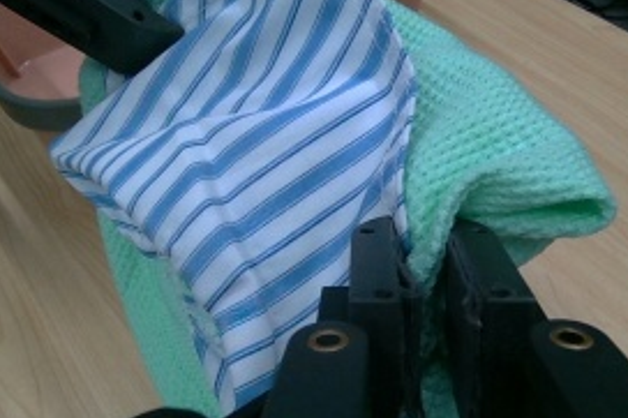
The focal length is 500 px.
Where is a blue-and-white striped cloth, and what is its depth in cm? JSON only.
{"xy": [234, 153], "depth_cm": 10.9}
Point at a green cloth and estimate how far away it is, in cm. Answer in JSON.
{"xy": [499, 172], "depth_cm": 9.1}
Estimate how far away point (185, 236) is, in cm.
9.9
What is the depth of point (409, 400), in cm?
8.2
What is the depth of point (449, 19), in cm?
41.5
